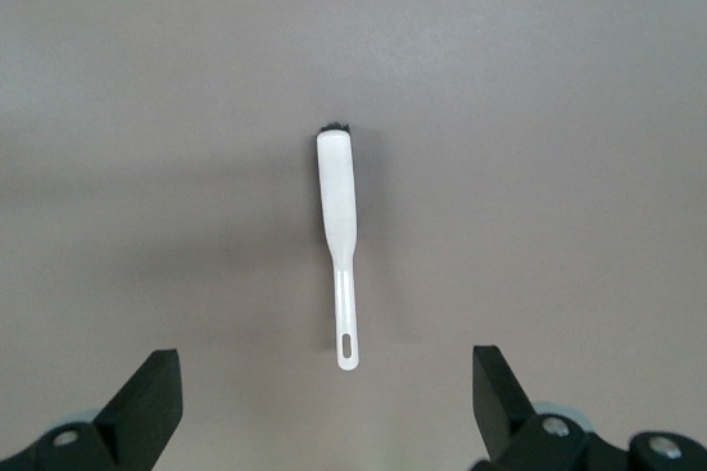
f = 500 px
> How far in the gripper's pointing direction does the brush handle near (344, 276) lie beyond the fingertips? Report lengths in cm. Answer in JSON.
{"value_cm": 41.6}
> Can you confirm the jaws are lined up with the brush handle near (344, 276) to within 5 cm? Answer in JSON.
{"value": false}
